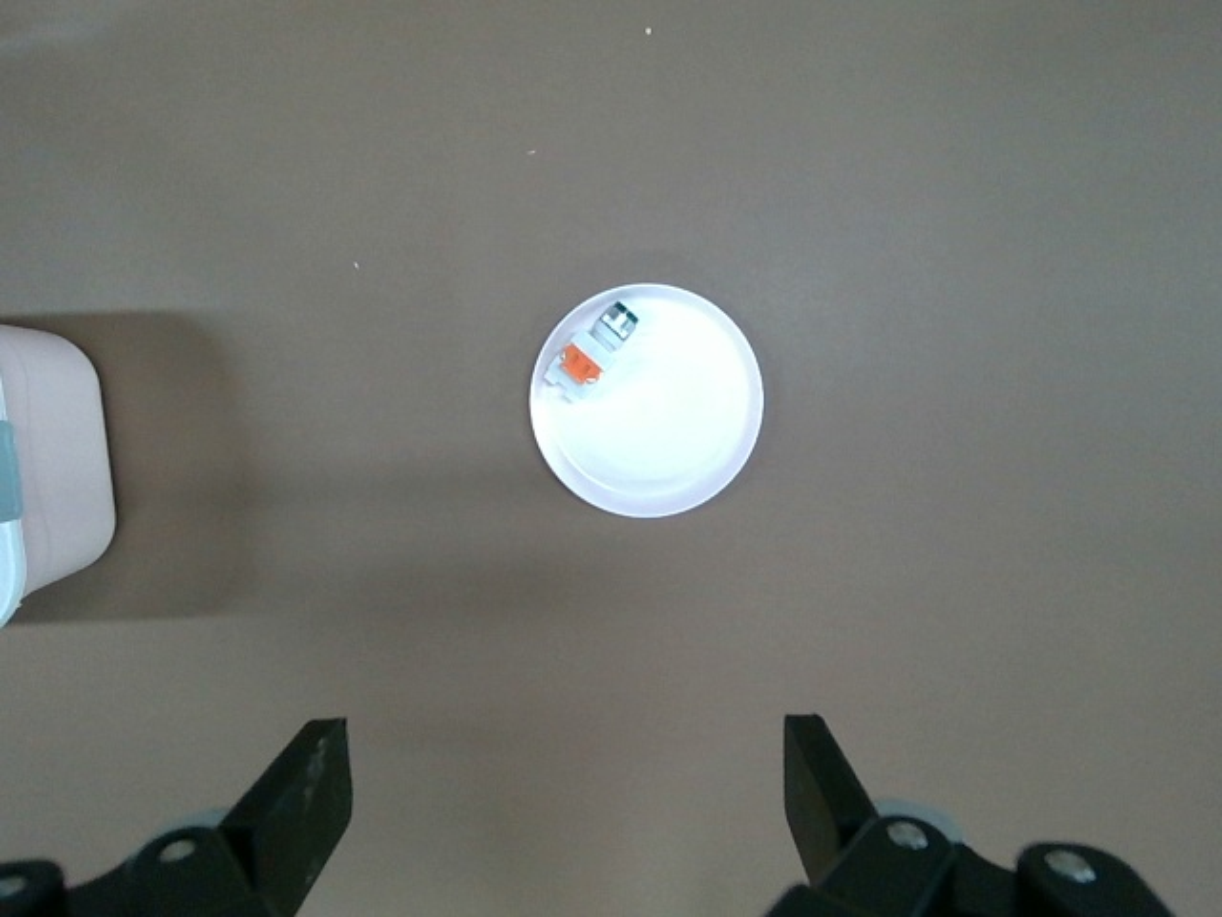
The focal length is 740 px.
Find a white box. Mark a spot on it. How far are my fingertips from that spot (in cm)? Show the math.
Where the fingertips would meet: pixel (567, 730), depth ≈ 16.4 cm
White box: pixel (58, 495), depth ≈ 53.1 cm
Forward = object depth - fingertip depth = 53.1 - 16.4 = 36.7 cm
Right of the fingertips ≈ -39.4 cm
Down from the fingertips ≈ -3.5 cm
Distance = sqrt(forward^2 + right^2 + down^2) = sqrt(36.7^2 + (-39.4)^2 + (-3.5)^2) = 54.0 cm
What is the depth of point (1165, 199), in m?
0.58
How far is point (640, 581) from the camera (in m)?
0.62
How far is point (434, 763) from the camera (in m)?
0.64
